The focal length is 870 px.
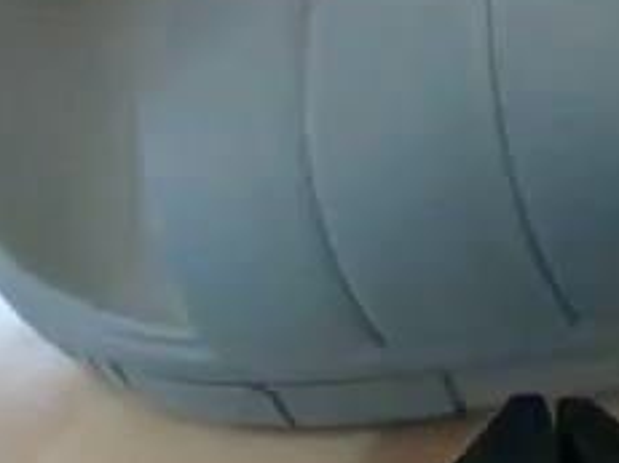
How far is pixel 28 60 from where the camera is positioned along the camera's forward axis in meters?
0.17

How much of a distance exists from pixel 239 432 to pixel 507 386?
44 millimetres

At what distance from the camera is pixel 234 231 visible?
11.4cm

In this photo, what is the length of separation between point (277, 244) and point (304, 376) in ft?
0.07

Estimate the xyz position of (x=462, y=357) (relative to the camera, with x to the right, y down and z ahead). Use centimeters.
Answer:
(2.1, 1.7, 11.7)

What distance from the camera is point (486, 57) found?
10.0 cm

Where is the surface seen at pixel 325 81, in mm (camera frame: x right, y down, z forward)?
(2, -18, 108)

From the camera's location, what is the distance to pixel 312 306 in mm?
115

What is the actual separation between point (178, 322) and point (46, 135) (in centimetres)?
4.4

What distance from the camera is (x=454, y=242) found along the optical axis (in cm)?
10.6

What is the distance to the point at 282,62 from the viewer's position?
0.11m

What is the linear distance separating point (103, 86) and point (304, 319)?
0.236 ft

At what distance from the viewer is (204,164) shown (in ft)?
0.38

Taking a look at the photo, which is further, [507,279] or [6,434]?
[6,434]

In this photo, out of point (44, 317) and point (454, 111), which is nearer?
point (454, 111)

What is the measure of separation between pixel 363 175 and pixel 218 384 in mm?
43

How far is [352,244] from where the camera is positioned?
10.9 centimetres

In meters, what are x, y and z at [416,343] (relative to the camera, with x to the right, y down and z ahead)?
(0.015, 0.015, 0.116)

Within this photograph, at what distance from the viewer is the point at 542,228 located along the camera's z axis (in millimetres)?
102
